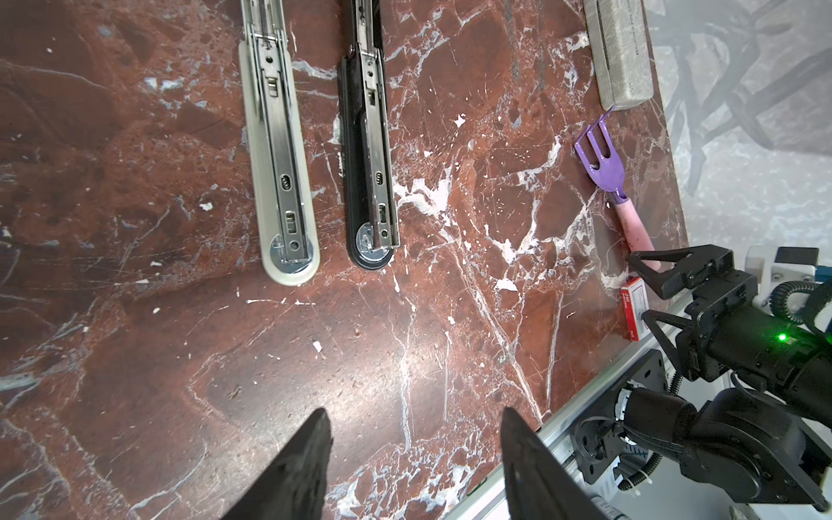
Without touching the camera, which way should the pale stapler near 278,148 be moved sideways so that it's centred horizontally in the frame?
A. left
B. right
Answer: B
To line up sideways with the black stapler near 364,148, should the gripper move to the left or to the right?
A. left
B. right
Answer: A
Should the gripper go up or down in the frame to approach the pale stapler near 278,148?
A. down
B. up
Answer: B
